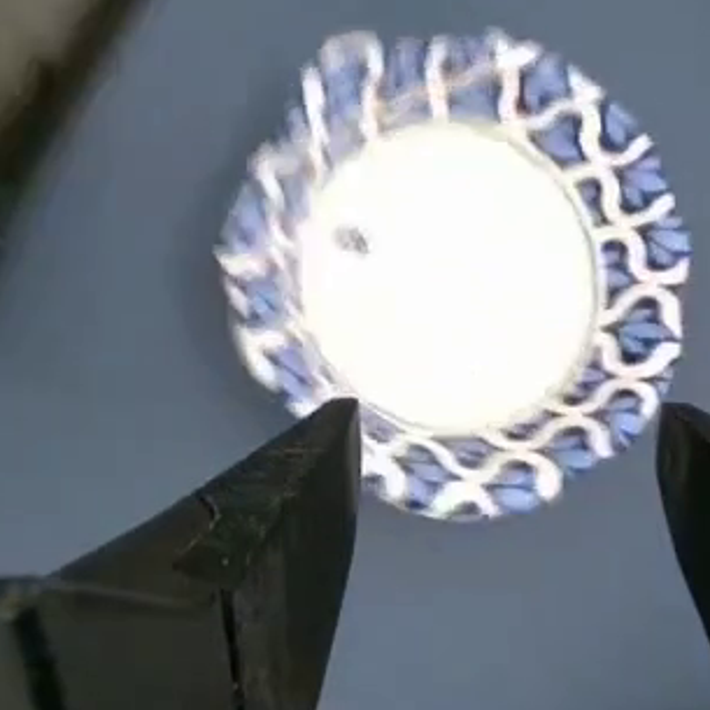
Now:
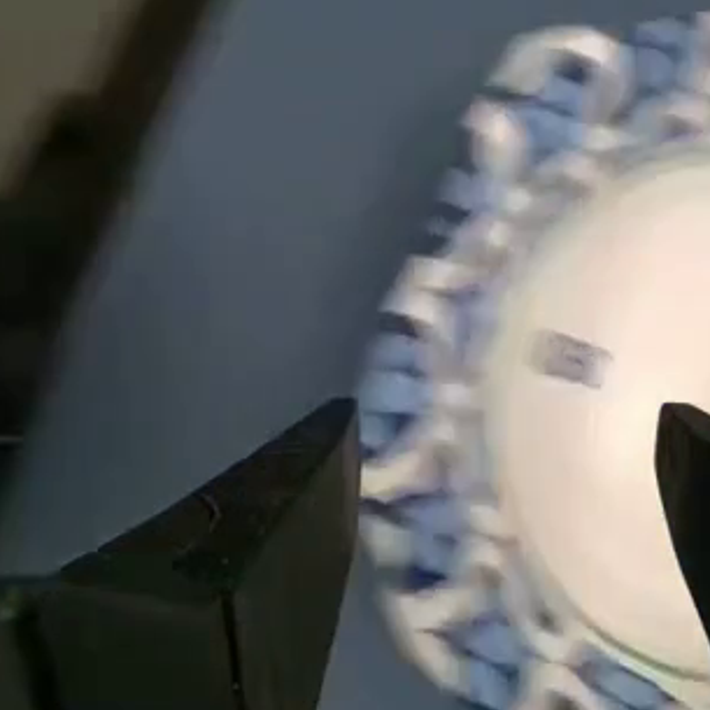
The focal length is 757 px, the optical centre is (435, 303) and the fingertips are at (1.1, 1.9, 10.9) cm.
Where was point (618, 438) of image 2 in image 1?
[379, 286]
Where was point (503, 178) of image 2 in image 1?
[317, 119]
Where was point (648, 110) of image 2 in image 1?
[401, 93]
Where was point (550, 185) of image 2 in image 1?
[342, 131]
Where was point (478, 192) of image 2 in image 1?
[303, 117]
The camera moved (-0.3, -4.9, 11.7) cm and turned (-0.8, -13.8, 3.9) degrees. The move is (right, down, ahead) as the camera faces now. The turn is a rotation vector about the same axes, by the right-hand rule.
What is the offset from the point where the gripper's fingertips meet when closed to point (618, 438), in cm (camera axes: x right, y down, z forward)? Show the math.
In image 1: (379, 286)
Lens distortion: small
With the camera's turn undone = (379, 286) rotated by (0.8, 13.8, -3.9) degrees = (561, 273)
Disparity in y = 273 − 438 = -165 px
Pixels from centre = 273 − 303 = -30 px
Depth = (focal length × move down − pixels from centre × move ahead) / disparity = (757 × (-4.9) − (-30) × 11.7) / (-165) = (-3709.3 − (-351)) / (-165) = -3358.3 / (-165) = 20.4 cm
Right of the camera = (x − centre x) × depth / focal length = (618 − 435) × 20.4 / 757 = 4.9 cm
Down from the camera = (y − centre y) × depth / focal length = (438 − 303) × 20.4 / 757 = 3.6 cm
From the fingertips = (right, down, depth) − fingertips = (4.9, 3.6, 20.4) − (1.1, 1.9, 10.9) = (3.8, 1.7, 9.5) cm
Would closing now pinch that exact spot? no
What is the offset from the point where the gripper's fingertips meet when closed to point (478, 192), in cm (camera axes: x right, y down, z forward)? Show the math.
In image 1: (303, 117)
Lens distortion: small
With the camera's turn undone = (303, 117) rotated by (0.8, 13.8, -3.9) degrees = (474, 112)
Disparity in y = 112 − 192 = -80 px
Pixels from centre = 112 − 303 = -191 px
Depth = (focal length × move down − pixels from centre × move ahead) / disparity = (757 × (-4.9) − (-191) × 11.7) / (-80) = (-3709.3 − (-2234.7)) / (-80) = -1474.6 / (-80) = 18.4 cm
Right of the camera = (x − centre x) × depth / focal length = (478 − 435) × 18.4 / 757 = 1.0 cm
Down from the camera = (y − centre y) × depth / focal length = (192 − 303) × 18.4 / 757 = -2.7 cm
From the fingertips = (right, down, depth) − fingertips = (1.0, -2.7, 18.4) − (1.1, 1.9, 10.9) = (-0.1, -4.6, 7.5) cm
Would closing now pinch that exact spot? no
